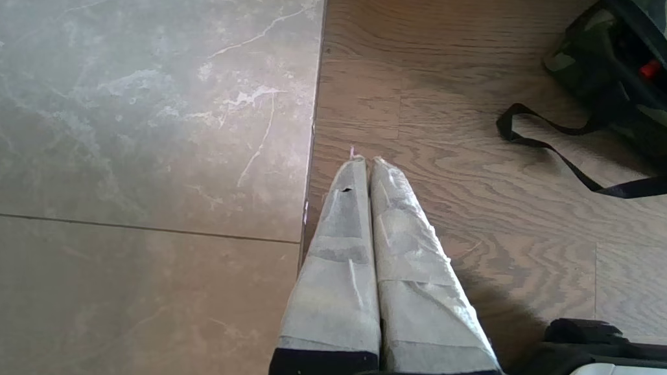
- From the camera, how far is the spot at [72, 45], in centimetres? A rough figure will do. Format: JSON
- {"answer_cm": 65}
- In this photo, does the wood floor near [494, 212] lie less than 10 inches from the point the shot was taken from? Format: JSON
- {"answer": false}
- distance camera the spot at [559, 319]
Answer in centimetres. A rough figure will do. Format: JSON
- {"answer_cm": 56}
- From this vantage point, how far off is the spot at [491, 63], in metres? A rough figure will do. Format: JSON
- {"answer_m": 0.65}
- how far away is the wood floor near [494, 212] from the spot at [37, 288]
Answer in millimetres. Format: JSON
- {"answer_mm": 679}
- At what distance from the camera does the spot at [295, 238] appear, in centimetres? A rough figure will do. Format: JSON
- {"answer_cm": 61}
